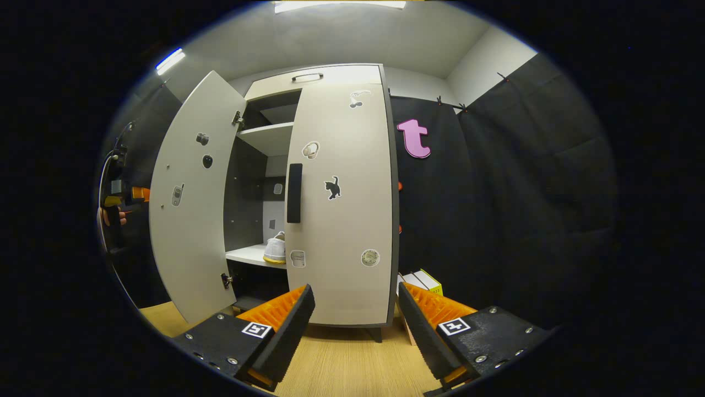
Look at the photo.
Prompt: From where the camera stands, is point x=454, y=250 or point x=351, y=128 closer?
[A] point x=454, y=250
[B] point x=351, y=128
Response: [B]

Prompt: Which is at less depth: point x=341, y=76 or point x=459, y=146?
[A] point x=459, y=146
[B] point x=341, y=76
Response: [B]

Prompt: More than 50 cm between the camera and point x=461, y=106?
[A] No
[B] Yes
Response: [B]

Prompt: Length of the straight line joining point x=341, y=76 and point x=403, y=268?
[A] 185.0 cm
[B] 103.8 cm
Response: [B]

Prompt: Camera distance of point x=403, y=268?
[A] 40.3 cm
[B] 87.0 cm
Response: [B]

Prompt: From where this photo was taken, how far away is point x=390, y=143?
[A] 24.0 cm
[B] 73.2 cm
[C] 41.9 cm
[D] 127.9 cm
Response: [C]

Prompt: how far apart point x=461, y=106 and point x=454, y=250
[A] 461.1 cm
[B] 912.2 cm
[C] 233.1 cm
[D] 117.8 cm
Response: [D]

